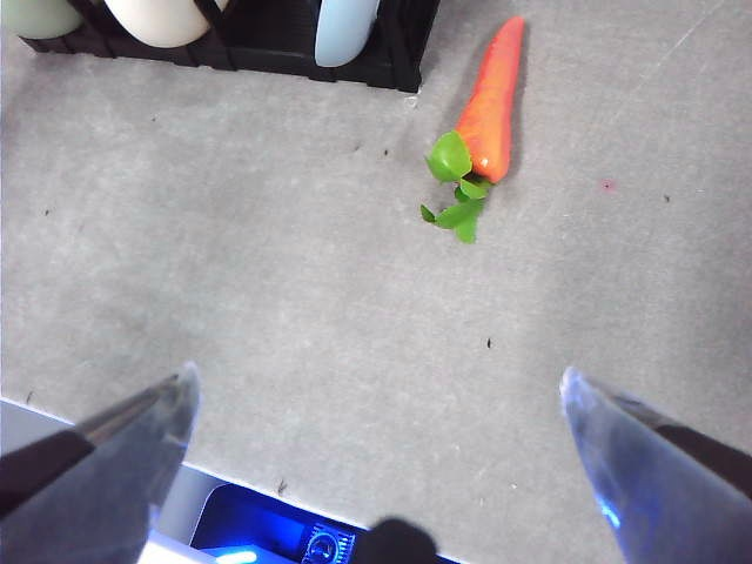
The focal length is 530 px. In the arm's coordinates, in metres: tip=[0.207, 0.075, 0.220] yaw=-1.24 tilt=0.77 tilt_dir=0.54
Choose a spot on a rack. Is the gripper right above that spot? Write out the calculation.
Rack: pixel (267, 35)
Spot straight below the gripper: (449, 449)
Error right in the picture: about -0.137 m
Error up in the picture: about 0.327 m
Picture right, in the arm's axes = (cos(yaw), sin(yaw)) = (cos(-1.24), sin(-1.24)) = (0.325, -0.946)
Picture up, in the arm's axes = (-sin(yaw), cos(yaw)) = (0.946, 0.325)
Move = error right * picture right + error up * picture up = -0.137 * (0.325, -0.946) + 0.327 * (0.946, 0.325) = (0.265, 0.236) m
New position = tip + move = (0.207, 0.075) + (0.265, 0.236) = (0.472, 0.311) m
Distance to move = sqrt(0.265^2 + 0.236^2) = 0.355 m
Lined up (within 0.02 m)? 0.355 >= 0.02, so no
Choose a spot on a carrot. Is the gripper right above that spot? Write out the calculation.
Carrot: pixel (484, 126)
Spot straight below the gripper: (449, 449)
Error right in the picture: about 0.034 m
Error up in the picture: about 0.202 m
Picture right, in the arm's axes = (cos(yaw), sin(yaw)) = (cos(-1.24), sin(-1.24)) = (0.325, -0.946)
Picture up, in the arm's axes = (-sin(yaw), cos(yaw)) = (0.946, 0.325)
Move = error right * picture right + error up * picture up = 0.034 * (0.325, -0.946) + 0.202 * (0.946, 0.325) = (0.202, 0.033) m
New position = tip + move = (0.207, 0.075) + (0.202, 0.033) = (0.409, 0.108) m
Distance to move = sqrt(0.202^2 + 0.033^2) = 0.205 m
Lined up (within 0.02 m)? 0.205 >= 0.02, so no
